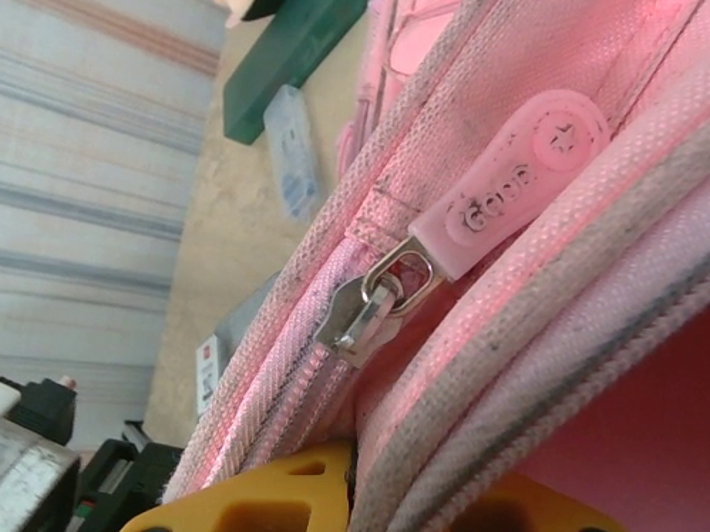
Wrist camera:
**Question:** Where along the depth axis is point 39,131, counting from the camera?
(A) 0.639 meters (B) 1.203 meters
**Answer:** A

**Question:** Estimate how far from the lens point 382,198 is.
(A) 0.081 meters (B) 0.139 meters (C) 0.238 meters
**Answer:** A

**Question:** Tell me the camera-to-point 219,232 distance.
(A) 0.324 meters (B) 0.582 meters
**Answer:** B

